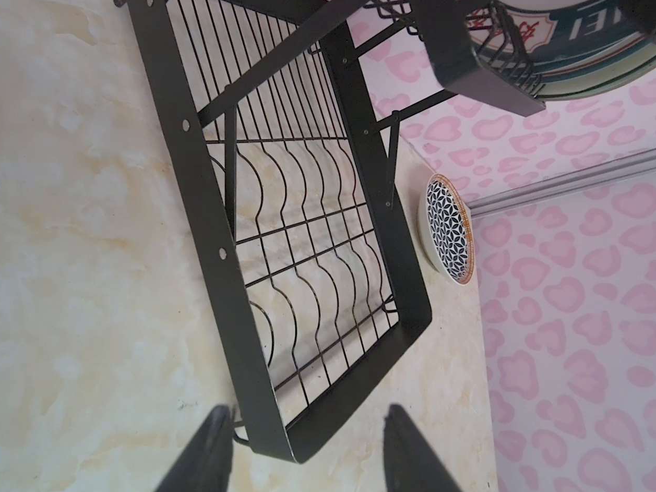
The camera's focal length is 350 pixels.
The estimated depth of the point at (202,249) from the camera is 27.3 centimeters.
The distance from the point at (74,232) to the dish rack at (197,195) is 8.6 centimeters.
Looking through the camera, the dish rack at (197,195) is about 26.3 centimeters away.
As the crow flies, the point at (202,249) to the point at (189,12) is 23.4 centimeters.
